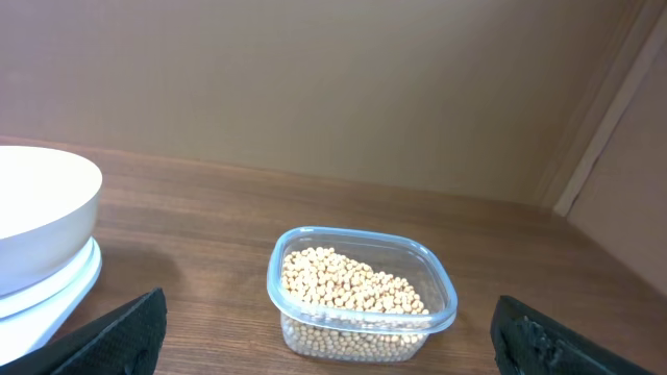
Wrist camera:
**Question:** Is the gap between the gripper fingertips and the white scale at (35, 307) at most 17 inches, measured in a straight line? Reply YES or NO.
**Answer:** YES

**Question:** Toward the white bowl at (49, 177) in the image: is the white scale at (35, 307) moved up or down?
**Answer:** up

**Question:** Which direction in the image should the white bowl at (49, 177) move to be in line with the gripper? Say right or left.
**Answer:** right

